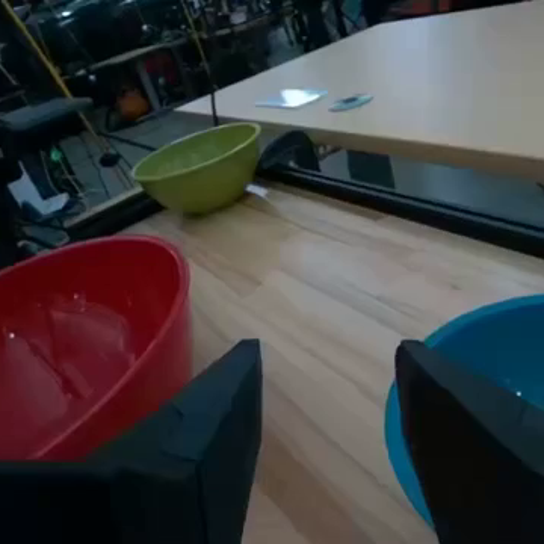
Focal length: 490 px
Q: In the frame, are the gripper jaws left or right of the red bowl near (8, 363)?
A: Right
Q: In the direction the gripper is pointing, would moving 300 mm take the fingertips beyond the red bowl near (8, 363)?
A: Yep
